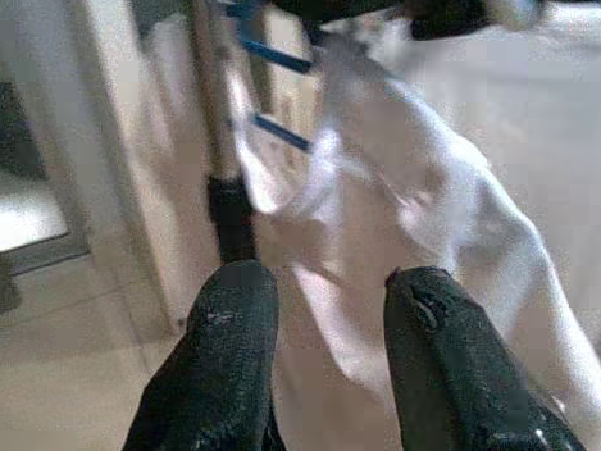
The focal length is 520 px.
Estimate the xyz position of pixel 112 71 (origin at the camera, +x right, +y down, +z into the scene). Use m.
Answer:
(-0.308, -0.252, 0.847)

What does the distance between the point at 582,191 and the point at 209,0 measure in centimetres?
39.6

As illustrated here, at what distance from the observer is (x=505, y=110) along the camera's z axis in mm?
484

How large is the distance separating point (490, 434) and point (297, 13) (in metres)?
0.207

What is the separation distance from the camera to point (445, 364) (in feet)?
0.221

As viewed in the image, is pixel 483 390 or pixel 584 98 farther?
pixel 584 98

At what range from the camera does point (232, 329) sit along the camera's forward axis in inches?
2.83

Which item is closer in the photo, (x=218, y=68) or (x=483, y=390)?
(x=483, y=390)

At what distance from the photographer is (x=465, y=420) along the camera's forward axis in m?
0.061

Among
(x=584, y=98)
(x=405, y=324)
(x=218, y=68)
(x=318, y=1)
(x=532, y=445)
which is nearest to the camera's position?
(x=532, y=445)

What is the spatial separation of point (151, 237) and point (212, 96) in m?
0.742

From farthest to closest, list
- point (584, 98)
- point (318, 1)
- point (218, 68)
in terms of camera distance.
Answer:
point (584, 98)
point (218, 68)
point (318, 1)

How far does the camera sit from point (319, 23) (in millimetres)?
235

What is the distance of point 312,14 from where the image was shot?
22.6cm

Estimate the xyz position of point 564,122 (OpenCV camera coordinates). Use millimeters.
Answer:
(235, -92, 470)

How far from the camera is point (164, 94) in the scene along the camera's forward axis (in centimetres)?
34.3

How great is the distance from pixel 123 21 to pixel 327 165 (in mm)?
701

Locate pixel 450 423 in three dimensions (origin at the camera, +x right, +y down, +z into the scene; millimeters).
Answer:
(18, 24, 63)

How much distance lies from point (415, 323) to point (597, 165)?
48.0 cm

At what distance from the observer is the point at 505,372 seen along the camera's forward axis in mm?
65

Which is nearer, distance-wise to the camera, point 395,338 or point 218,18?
point 395,338

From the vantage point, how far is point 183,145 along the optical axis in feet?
1.174
